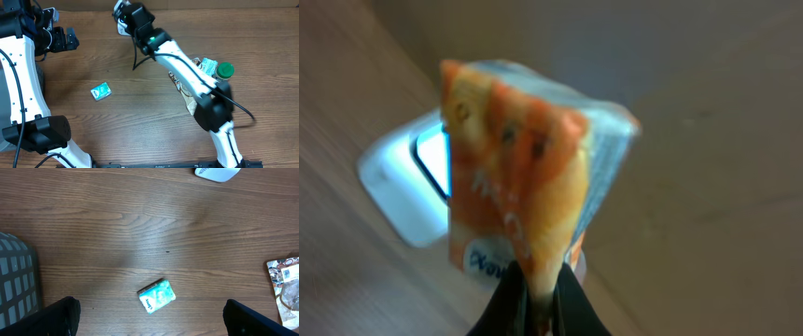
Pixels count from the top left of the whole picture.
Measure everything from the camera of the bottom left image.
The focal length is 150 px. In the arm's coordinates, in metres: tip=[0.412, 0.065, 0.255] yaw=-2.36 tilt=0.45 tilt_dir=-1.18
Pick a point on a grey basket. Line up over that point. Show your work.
Grey basket: pixel (14, 280)
Going straight down, the gripper lands at: (129, 262)
Offset right in the image ~ -0.172 m
Offset up in the image ~ -0.015 m
Image right, in the arm's axes = (cos(yaw), sin(yaw)) = (cos(-2.36), sin(-2.36)) = (-0.710, -0.704)
Image up, in the arm's axes = (-sin(yaw), cos(yaw)) = (0.704, -0.710)
Move = offset right * image right + offset up * image up = -0.172 * (-0.710, -0.704) + (-0.015) * (0.704, -0.710) = (0.112, 0.132) m
Goal = tip + move = (0.412, 0.065) + (0.112, 0.132) = (0.524, 0.197) m
Length of the move = sqrt(0.112**2 + 0.132**2) = 0.173 m
Lined up to begin with (within 0.02 m)? 0.173 >= 0.02, so no
